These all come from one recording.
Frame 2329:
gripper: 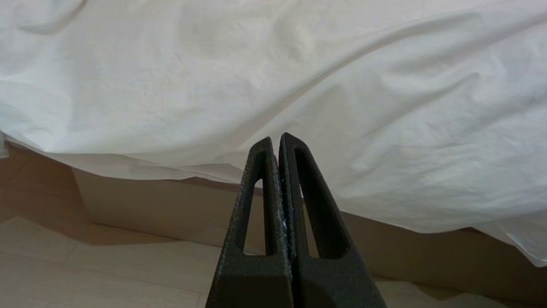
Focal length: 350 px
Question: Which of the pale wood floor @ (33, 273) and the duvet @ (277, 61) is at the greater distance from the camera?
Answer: the pale wood floor

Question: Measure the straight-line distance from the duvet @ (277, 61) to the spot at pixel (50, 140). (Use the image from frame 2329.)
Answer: 306mm

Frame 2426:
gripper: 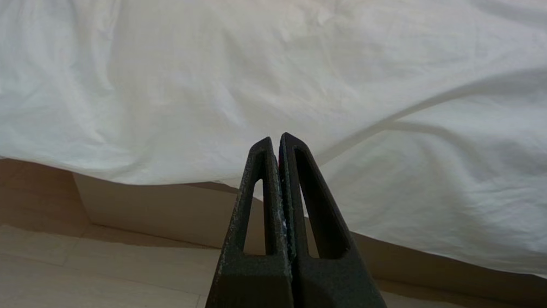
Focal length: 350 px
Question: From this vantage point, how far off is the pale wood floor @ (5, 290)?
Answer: 757mm

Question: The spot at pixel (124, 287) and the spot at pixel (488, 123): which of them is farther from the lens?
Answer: the spot at pixel (124, 287)

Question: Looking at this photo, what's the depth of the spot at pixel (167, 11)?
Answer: 486mm

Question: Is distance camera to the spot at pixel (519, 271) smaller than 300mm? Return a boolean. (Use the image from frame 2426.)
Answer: false

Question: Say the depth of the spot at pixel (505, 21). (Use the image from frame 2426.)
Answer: 500mm

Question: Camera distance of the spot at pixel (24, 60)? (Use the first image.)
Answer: 461mm

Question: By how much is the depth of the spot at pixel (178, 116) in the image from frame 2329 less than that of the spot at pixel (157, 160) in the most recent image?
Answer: 68mm

